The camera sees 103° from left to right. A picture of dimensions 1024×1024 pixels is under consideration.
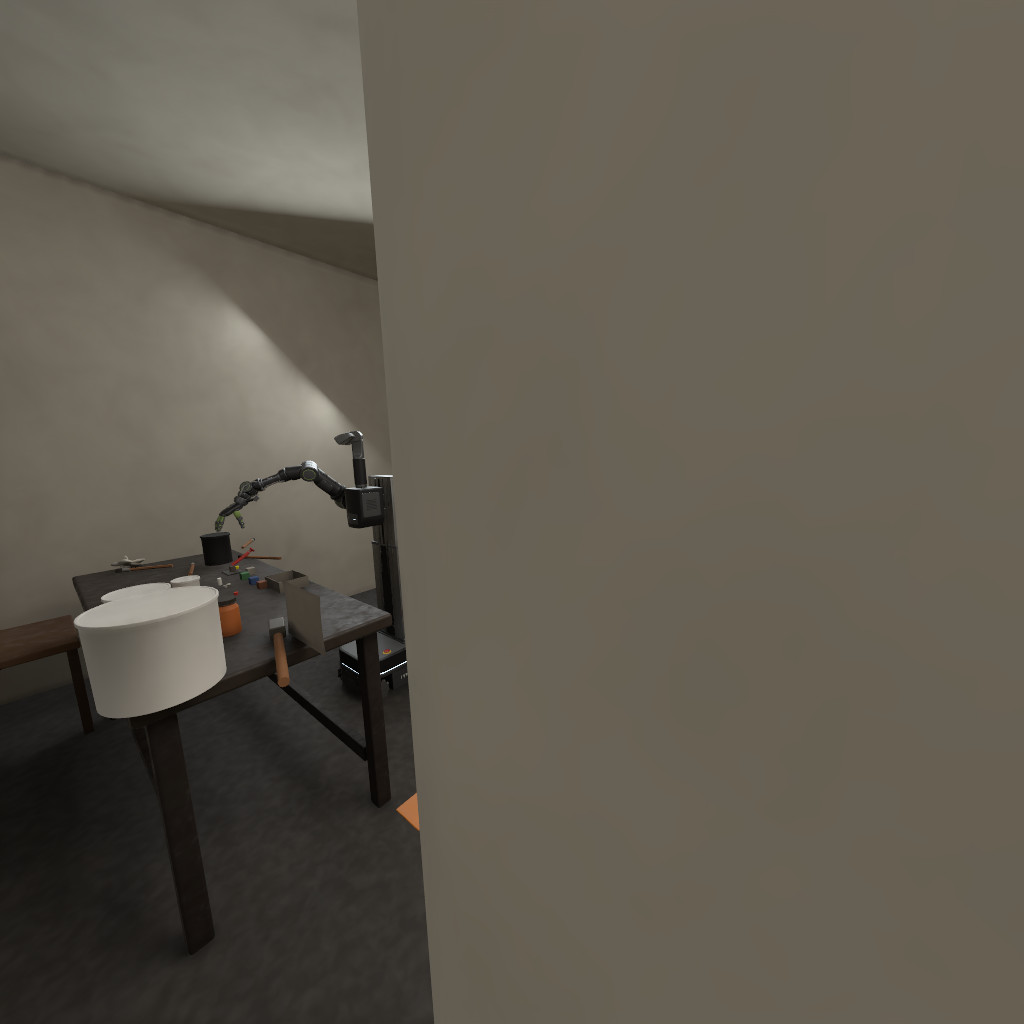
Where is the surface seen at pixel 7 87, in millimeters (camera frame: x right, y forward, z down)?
(-2230, 1772, -1877)

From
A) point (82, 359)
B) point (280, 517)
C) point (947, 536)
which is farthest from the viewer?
point (280, 517)

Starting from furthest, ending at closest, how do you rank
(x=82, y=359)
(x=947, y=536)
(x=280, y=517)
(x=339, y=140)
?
(x=280, y=517) > (x=82, y=359) > (x=339, y=140) > (x=947, y=536)

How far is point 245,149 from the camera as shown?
217.0 centimetres

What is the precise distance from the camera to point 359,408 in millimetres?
3819

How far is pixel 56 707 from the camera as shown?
2.249 meters

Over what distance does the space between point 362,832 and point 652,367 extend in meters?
1.900

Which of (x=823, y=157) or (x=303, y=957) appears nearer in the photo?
(x=823, y=157)

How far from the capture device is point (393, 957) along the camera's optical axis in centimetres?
108.5

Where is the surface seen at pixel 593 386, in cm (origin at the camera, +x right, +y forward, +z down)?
(1.6, 7.9, -2.5)

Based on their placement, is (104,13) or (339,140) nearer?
(104,13)

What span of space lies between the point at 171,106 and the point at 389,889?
3390mm

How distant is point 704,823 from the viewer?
7.6 cm

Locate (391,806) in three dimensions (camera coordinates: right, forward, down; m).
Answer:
(-0.466, 1.550, 1.139)

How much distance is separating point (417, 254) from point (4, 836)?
2621 millimetres

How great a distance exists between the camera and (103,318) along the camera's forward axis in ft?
8.150

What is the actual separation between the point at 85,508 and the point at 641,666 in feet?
11.787

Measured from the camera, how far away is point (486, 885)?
4.88 inches

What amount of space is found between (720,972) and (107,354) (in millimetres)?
3699

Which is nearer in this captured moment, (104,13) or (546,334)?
(546,334)

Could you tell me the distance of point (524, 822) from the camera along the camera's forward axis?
0.109 m

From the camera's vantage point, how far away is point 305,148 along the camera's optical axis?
217.6 centimetres

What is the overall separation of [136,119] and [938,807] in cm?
332.3
